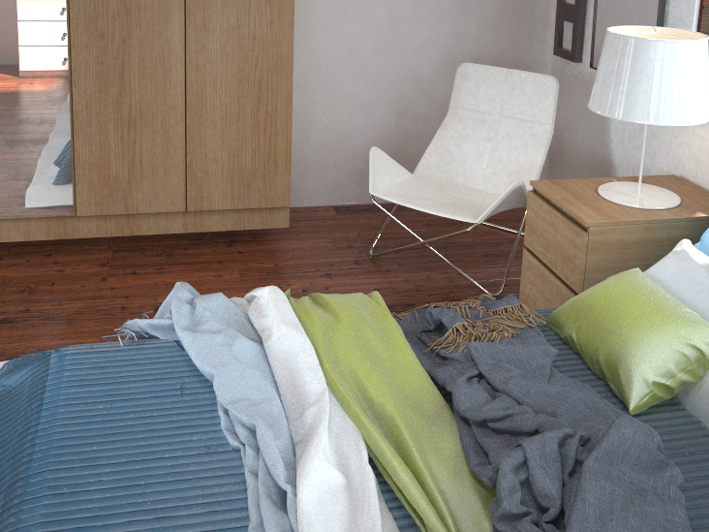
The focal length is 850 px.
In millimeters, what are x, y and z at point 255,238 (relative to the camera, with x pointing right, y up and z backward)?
(-451, 124, -3892)

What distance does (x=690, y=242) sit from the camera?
8.84ft

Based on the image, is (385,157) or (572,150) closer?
(385,157)

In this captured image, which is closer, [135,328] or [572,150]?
[135,328]

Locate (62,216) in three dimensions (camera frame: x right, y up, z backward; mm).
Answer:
(-1190, 198, -3458)

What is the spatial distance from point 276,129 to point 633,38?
58.3 inches

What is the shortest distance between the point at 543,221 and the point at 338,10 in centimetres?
155

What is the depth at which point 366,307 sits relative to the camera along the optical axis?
2.48m

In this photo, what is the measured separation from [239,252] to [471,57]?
153 cm

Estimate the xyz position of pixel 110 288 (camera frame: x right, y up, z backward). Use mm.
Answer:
(-953, -84, -3381)

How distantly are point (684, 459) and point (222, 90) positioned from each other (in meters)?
2.15

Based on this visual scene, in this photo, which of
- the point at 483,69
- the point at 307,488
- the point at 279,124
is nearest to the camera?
the point at 307,488

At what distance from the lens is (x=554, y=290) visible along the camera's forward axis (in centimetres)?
305

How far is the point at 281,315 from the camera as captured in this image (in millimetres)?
2345

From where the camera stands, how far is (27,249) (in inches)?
145

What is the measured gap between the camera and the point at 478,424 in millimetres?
1978

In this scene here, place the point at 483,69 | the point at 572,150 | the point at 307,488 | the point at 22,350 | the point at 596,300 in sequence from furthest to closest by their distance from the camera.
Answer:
the point at 572,150 > the point at 483,69 > the point at 22,350 > the point at 596,300 > the point at 307,488

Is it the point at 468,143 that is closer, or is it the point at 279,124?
the point at 279,124

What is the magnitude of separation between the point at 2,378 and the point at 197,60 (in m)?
1.48

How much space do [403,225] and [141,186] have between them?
1080mm

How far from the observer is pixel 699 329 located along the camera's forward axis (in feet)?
7.20

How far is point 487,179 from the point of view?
376 cm

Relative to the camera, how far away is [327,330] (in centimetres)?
232
